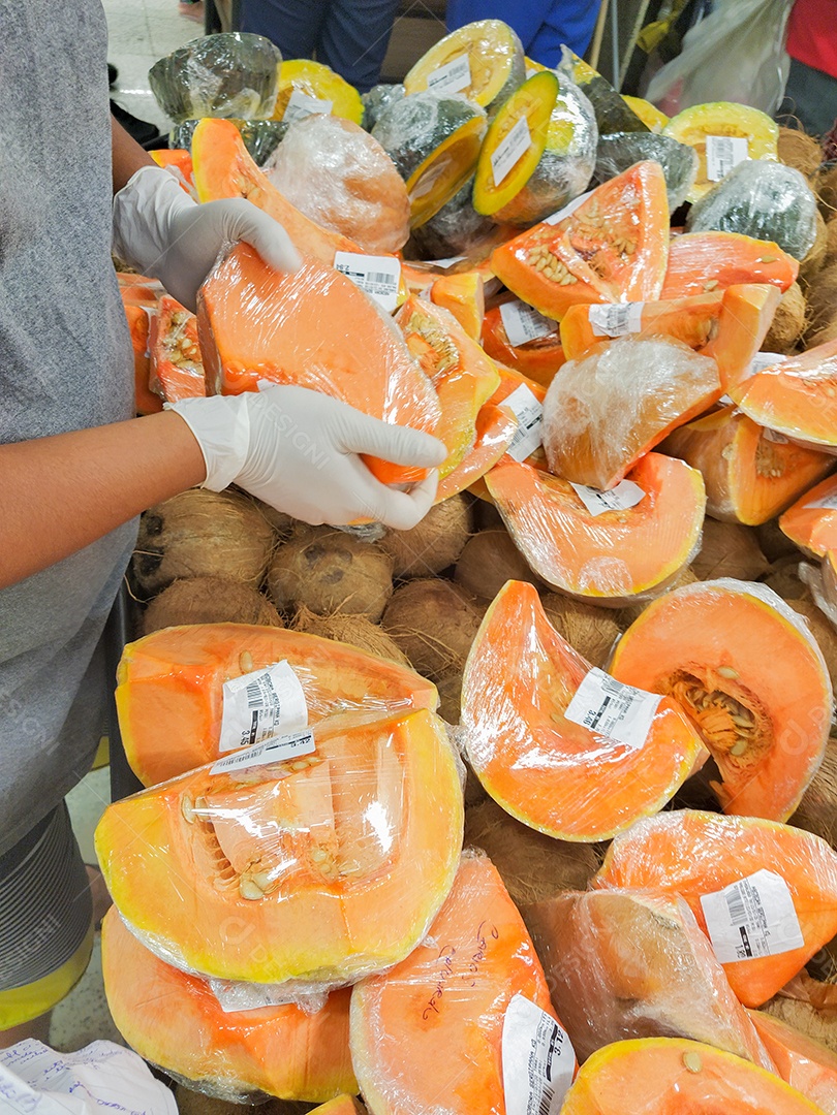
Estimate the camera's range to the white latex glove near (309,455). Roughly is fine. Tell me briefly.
Roughly 696mm from the viewpoint.
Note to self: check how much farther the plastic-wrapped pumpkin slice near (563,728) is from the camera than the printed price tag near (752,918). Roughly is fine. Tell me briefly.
Roughly 112mm.
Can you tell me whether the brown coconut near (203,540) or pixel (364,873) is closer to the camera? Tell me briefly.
Going with pixel (364,873).
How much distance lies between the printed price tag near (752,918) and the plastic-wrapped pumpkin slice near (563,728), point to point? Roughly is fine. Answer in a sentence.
That's roughly 179mm.
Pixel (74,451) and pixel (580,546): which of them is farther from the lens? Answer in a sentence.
Pixel (580,546) is farther.
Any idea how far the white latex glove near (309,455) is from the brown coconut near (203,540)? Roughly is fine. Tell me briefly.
About 155mm apart.
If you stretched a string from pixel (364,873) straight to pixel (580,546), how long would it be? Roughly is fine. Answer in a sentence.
It's about 338mm.
